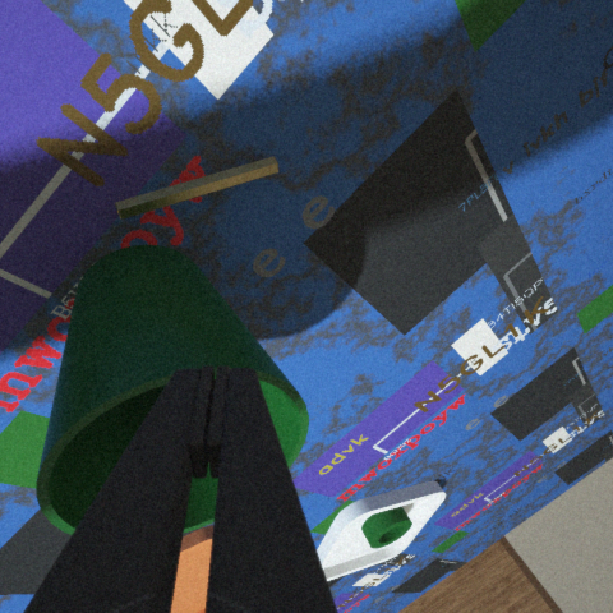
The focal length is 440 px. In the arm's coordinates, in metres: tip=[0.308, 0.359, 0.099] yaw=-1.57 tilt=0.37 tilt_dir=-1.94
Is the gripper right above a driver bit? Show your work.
Driver bit: pixel (196, 188)
Spot straight below the gripper: (139, 178)
Error right in the image ≈ 0.020 m
Error up in the image ≈ -0.004 m
Image right, in the arm's axes = (cos(yaw), sin(yaw)) = (cos(-1.57), sin(-1.57)) = (0.001, -1.000)
Image up, in the arm's axes = (-sin(yaw), cos(yaw)) = (1.000, 0.001)
Move = error right * image right + error up * image up = 0.020 * (0.001, -1.000) + (-0.004) * (1.000, 0.001) = (-0.004, -0.020) m
New position = tip + move = (0.308, 0.359) + (-0.004, -0.020) = (0.304, 0.339) m
Distance to move = sqrt((-0.004)^2 + (-0.020)^2) = 0.02040 m
Lined up (within 0.02 m)? 0.02040 >= 0.02, so no
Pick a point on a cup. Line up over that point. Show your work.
Cup: pixel (137, 351)
Spot straight below the gripper: (139, 178)
Error right in the image ≈ -0.015 m
Error up in the image ≈ -0.019 m
Image right, in the arm's axes = (cos(yaw), sin(yaw)) = (cos(-1.57), sin(-1.57)) = (0.001, -1.000)
Image up, in the arm's axes = (-sin(yaw), cos(yaw)) = (1.000, 0.001)
Move = error right * image right + error up * image up = -0.015 * (0.001, -1.000) + (-0.019) * (1.000, 0.001) = (-0.019, 0.015) m
New position = tip + move = (0.308, 0.359) + (-0.019, 0.015) = (0.289, 0.374) m
Distance to move = sqrt((-0.019)^2 + 0.015^2) = 0.024 m
Lined up already (within 0.02 m)? 0.024 >= 0.02, so no
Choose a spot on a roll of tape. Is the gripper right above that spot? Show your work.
Roll of tape: pixel (385, 524)
Spot straight below the gripper: (139, 178)
Error right in the image ≈ 0.178 m
Error up in the image ≈ -0.397 m
Image right, in the arm's axes = (cos(yaw), sin(yaw)) = (cos(-1.57), sin(-1.57)) = (0.001, -1.000)
Image up, in the arm's axes = (-sin(yaw), cos(yaw)) = (1.000, 0.001)
Move = error right * image right + error up * image up = 0.178 * (0.001, -1.000) + (-0.397) * (1.000, 0.001) = (-0.397, -0.178) m
New position = tip + move = (0.308, 0.359) + (-0.397, -0.178) = (-0.089, 0.181) m
Distance to move = sqrt((-0.397)^2 + (-0.178)^2) = 0.435 m
Lined up (within 0.02 m)? 0.435 >= 0.02, so no
